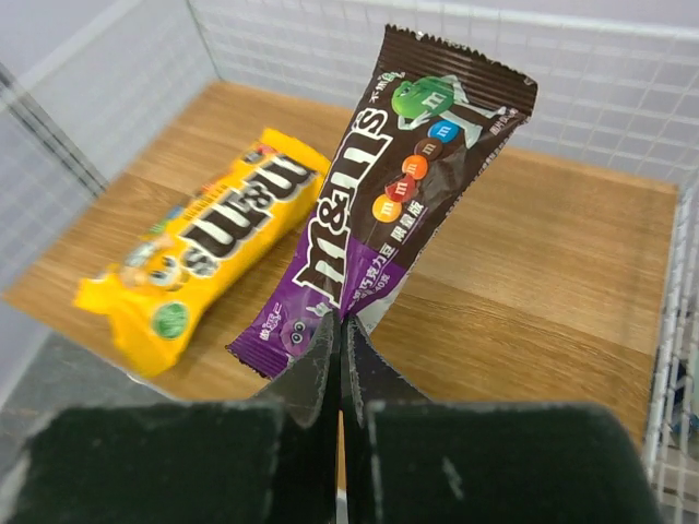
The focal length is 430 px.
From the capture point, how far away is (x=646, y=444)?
0.149 metres

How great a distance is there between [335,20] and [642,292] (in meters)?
0.198

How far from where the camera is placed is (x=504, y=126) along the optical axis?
0.423 ft

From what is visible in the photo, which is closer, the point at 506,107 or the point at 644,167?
the point at 506,107

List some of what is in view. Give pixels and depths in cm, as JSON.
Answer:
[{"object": "yellow bag", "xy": [209, 241], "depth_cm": 19.1}, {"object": "top board", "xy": [546, 274], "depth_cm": 19.0}]

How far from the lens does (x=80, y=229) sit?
0.235 metres

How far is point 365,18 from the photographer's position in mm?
215

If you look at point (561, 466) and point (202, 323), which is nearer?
point (561, 466)

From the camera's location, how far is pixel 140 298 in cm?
18.2

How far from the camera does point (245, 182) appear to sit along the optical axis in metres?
0.209

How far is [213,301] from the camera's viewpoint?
20.0 centimetres

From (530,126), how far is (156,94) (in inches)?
8.76

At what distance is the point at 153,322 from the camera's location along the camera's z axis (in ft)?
0.590

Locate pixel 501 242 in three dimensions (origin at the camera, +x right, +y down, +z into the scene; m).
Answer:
(0.073, -0.010, 0.201)

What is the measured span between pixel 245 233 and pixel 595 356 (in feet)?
0.513

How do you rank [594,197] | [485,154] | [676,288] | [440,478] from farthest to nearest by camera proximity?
1. [594,197]
2. [676,288]
3. [485,154]
4. [440,478]

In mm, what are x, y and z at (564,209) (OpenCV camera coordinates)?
(106, -26, 207)

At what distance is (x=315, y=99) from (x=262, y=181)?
0.096 m
